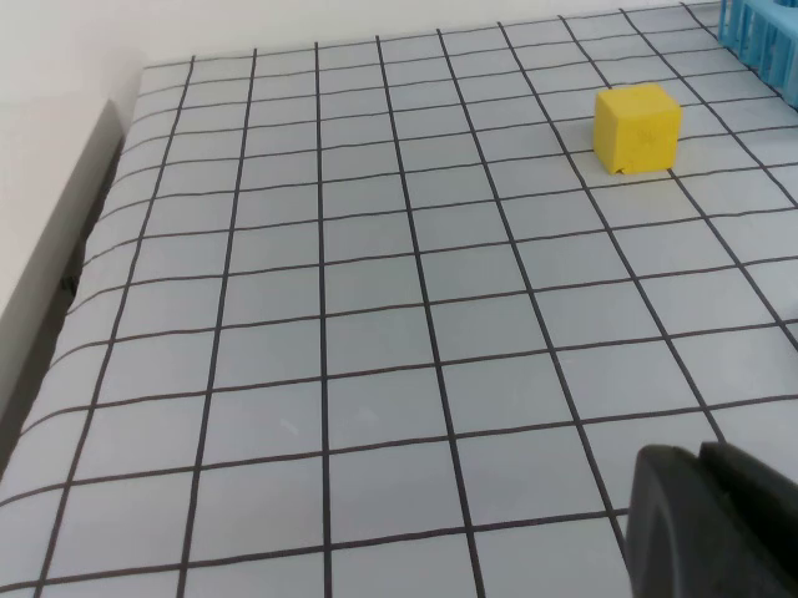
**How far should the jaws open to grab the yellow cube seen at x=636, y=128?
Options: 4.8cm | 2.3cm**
4.8cm

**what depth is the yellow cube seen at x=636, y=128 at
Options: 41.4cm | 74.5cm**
41.4cm

